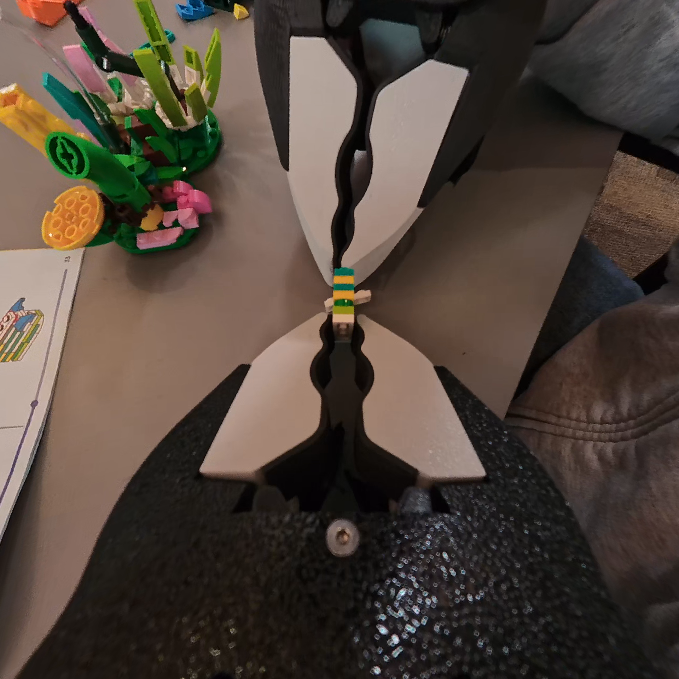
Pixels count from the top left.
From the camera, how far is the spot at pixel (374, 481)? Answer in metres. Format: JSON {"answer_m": 0.074}
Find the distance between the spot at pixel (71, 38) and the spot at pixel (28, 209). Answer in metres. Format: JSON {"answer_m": 0.150}
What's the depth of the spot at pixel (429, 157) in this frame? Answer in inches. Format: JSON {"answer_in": 4.1}
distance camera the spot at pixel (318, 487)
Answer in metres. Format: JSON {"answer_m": 0.128}
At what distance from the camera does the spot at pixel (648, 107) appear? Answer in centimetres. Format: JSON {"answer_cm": 17.0}
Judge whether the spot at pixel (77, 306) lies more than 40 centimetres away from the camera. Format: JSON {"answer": false}
